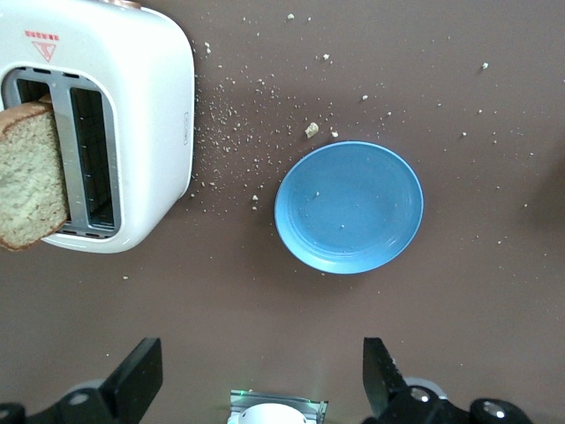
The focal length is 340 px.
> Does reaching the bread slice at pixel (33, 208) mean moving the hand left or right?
left
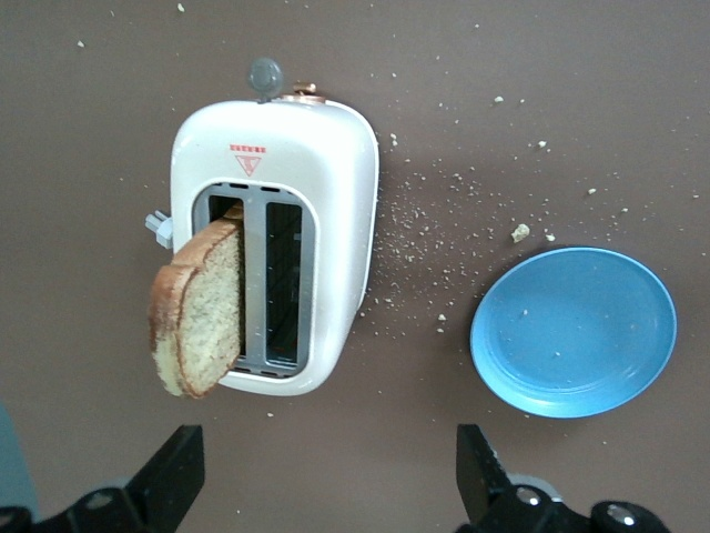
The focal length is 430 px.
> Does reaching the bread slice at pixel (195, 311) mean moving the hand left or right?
left
